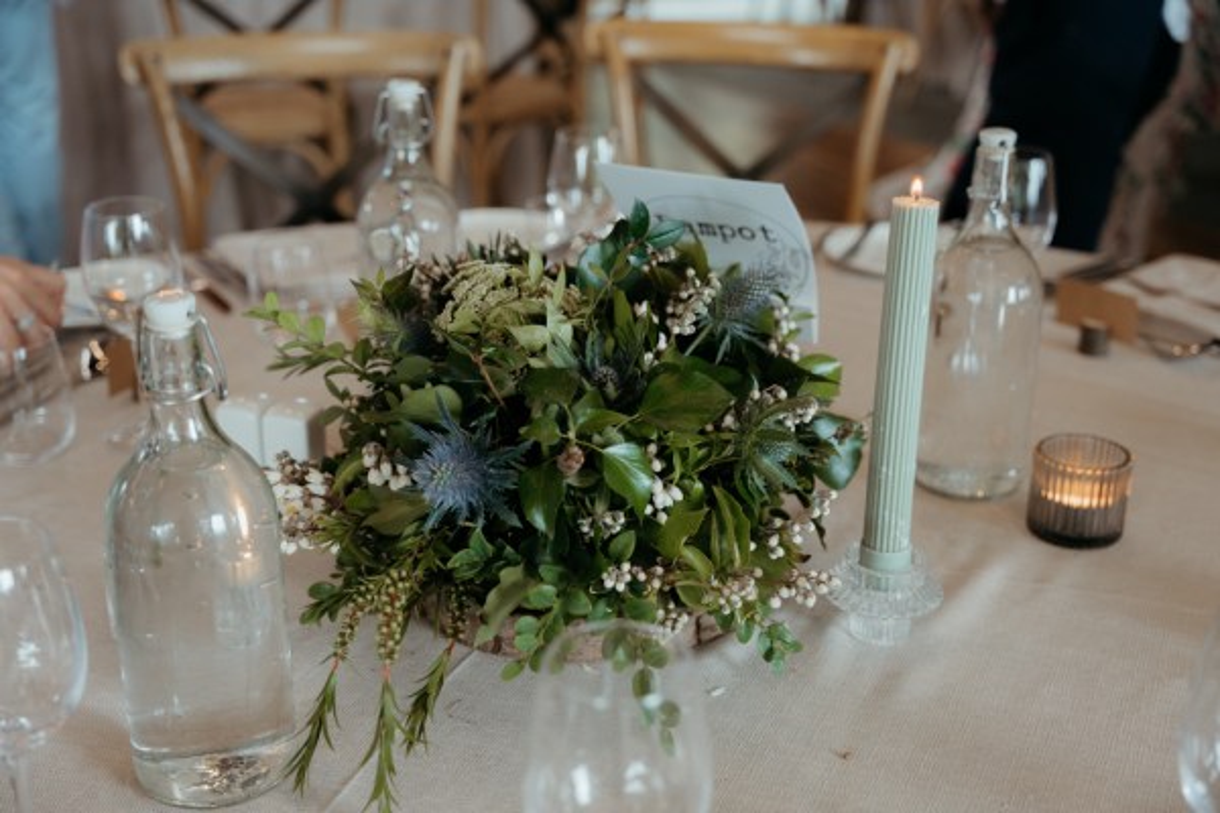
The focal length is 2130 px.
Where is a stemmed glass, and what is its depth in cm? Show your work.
Location: (127, 265)
Edges: (125, 442), (127, 196)
Size in pixels = sqrt((127 - 125)**2 + (442 - 196)**2) = 246 px
Real size ~ 18.7 cm
Distance = focal length * real size / size in pixels = 2130 * 18.7 / 246 = 161.9 cm
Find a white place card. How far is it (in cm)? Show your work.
Location: (728, 222)
Edges: (598, 165), (816, 277)
Size in pixels = sqrt((816 - 598)**2 + (277 - 165)**2) = 245 px
Real size ~ 15.8 cm
Distance = focal length * real size / size in pixels = 2130 * 15.8 / 245 = 137.4 cm
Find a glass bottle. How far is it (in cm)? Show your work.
Location: (196, 586)
Edges: (171, 289), (216, 805)
Size in pixels = sqrt((216 - 171)**2 + (805 - 289)**2) = 518 px
Real size ~ 27.6 cm
Distance = focal length * real size / size in pixels = 2130 * 27.6 / 518 = 113.5 cm
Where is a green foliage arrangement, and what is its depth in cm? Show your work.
Location: (564, 456)
Edges: (289, 535), (838, 377)
Size in pixels = sqrt((838 - 289)**2 + (535 - 377)**2) = 571 px
Real size ~ 32.6 cm
Distance = focal length * real size / size in pixels = 2130 * 32.6 / 571 = 121.6 cm
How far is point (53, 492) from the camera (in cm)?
145.2
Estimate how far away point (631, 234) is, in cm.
128.0
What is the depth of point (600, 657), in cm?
95.7
